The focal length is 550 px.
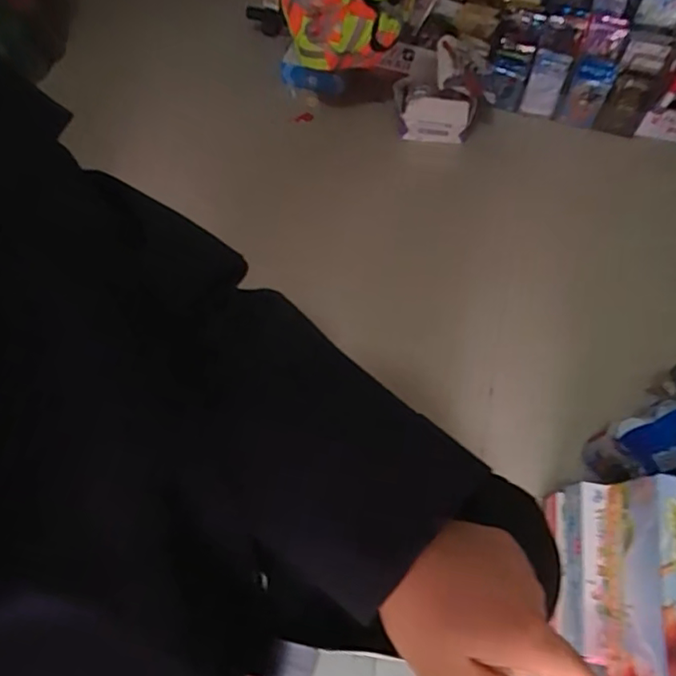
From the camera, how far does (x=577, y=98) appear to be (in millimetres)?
1021

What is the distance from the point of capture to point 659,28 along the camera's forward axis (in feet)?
3.259

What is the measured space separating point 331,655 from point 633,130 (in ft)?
3.550

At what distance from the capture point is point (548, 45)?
993 millimetres

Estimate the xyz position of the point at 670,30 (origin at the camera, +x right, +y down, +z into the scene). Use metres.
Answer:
(0.624, -0.577, 0.979)

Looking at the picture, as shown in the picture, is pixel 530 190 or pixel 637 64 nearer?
pixel 637 64

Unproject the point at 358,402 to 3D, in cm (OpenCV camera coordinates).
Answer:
(1.3, 3.9, 34.2)

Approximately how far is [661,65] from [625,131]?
0.416 ft

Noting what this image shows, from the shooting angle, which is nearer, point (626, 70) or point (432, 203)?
point (626, 70)

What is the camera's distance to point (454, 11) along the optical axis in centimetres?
98.4

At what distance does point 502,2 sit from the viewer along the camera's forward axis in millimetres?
981

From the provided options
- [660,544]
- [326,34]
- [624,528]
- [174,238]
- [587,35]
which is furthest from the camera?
[587,35]

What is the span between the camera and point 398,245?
1.559 meters

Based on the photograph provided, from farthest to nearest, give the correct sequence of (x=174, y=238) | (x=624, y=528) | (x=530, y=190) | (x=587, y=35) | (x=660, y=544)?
(x=530, y=190) → (x=587, y=35) → (x=624, y=528) → (x=660, y=544) → (x=174, y=238)

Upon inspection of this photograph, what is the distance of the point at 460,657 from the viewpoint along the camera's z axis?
277mm

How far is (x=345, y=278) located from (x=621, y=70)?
971mm

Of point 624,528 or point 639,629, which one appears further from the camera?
point 624,528

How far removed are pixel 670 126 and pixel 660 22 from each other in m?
0.193

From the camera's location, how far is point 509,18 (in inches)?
38.69

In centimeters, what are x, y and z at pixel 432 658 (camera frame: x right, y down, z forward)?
(4.8, 16.0, 28.2)

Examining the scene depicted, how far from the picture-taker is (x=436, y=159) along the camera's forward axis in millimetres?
1123

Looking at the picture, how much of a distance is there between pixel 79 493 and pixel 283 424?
0.117m

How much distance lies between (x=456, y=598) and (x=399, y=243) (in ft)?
4.391
